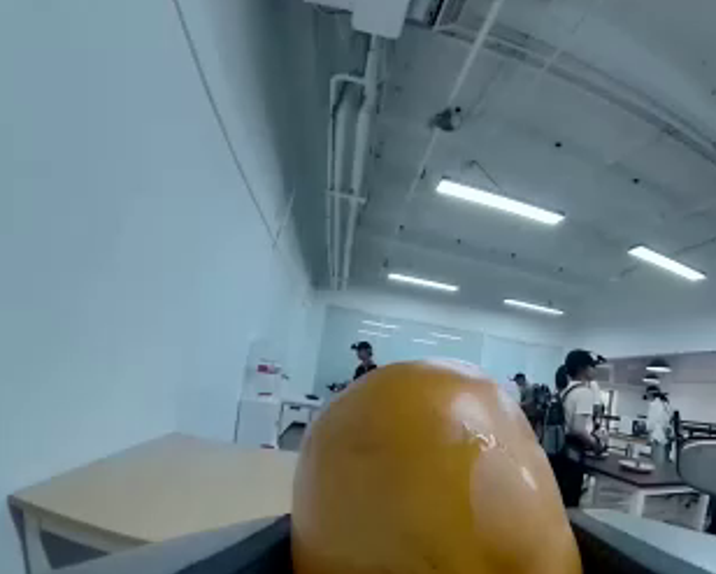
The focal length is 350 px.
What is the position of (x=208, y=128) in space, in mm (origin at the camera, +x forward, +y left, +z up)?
(1382, 611, 642)

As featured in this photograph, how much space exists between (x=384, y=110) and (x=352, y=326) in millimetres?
3225

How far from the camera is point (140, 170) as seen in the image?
1.009m

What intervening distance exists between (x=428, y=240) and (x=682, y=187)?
142.75 inches

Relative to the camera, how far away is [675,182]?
2621mm

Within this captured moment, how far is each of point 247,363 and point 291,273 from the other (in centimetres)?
140.5

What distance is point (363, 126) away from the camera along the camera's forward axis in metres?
2.205

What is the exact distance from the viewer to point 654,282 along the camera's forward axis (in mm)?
4292

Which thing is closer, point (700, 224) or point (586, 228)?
point (700, 224)

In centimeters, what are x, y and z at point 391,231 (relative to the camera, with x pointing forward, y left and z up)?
(569.2, -53.0, 91.0)

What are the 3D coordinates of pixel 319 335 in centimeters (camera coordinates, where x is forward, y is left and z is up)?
(544.1, 60.3, -74.6)

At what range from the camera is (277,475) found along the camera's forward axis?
1125 mm

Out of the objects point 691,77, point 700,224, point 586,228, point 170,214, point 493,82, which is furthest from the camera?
point 586,228

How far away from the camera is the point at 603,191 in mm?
3246

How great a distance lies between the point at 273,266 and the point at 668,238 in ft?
15.351

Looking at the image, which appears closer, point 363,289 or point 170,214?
point 170,214

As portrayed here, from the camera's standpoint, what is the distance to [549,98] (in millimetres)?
2448

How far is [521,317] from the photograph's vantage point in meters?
5.204

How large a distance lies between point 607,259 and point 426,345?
3152 millimetres

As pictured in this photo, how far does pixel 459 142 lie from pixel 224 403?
3.114m

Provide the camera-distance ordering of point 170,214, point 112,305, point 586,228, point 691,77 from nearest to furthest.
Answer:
point 112,305 → point 170,214 → point 691,77 → point 586,228

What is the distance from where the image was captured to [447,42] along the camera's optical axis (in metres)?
2.278

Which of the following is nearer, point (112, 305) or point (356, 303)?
point (112, 305)
